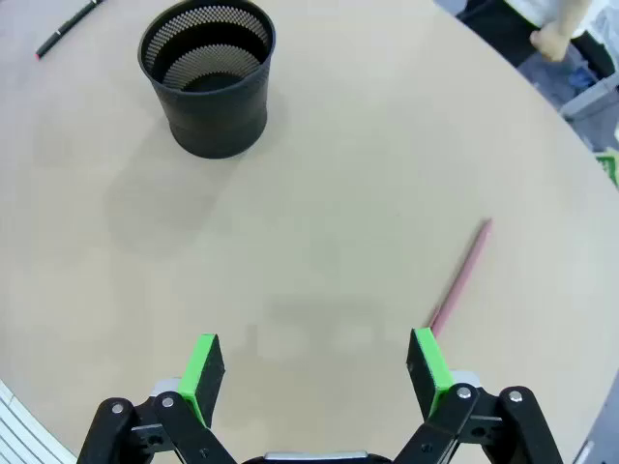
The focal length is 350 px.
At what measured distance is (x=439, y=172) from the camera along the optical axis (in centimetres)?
29.7

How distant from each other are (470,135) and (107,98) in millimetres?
342

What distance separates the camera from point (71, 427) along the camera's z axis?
0.716ft

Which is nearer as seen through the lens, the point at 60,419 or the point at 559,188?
the point at 60,419

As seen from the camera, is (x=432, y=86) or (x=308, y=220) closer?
(x=308, y=220)

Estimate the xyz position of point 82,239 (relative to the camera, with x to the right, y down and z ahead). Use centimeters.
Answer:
(-18.3, -0.2, 24.3)

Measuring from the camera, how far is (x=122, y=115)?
10.28 inches

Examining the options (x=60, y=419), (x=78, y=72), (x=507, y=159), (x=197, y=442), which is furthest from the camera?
(x=507, y=159)

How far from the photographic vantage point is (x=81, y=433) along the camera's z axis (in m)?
0.219

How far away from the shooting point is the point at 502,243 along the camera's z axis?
0.298 meters

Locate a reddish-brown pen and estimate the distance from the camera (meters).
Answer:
[461, 276], 0.281 meters

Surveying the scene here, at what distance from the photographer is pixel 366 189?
11.16 inches

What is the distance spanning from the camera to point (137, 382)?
9.26 inches

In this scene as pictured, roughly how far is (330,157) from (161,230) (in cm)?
14.7

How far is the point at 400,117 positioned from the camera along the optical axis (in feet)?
0.980

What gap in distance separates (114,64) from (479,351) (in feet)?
1.404

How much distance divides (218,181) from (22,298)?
0.202 metres

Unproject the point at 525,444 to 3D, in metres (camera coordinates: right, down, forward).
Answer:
(0.057, 0.053, 0.069)
